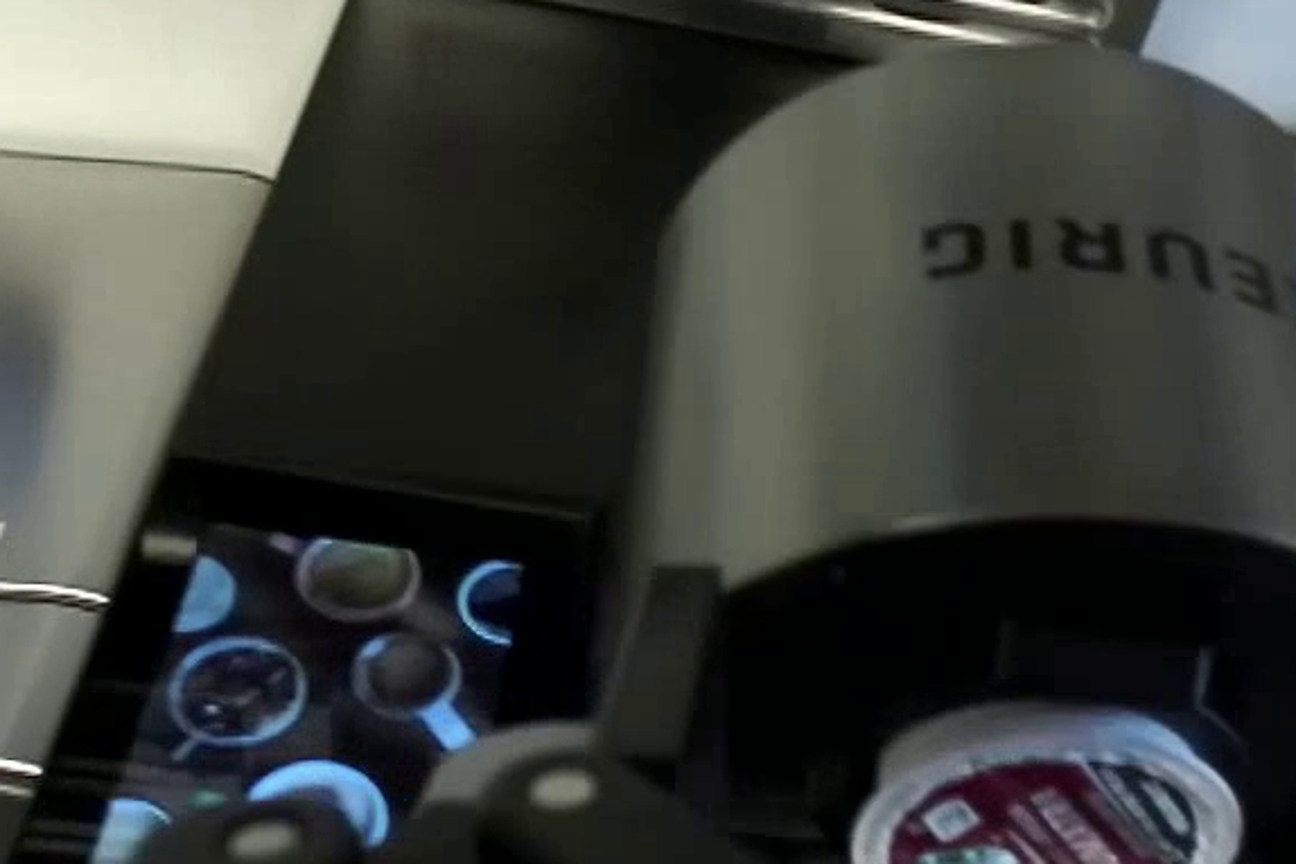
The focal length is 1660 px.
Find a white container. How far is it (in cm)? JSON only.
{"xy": [1051, 840], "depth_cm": 21.8}
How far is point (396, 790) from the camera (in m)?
0.276
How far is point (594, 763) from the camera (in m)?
0.118
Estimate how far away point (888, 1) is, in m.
0.425
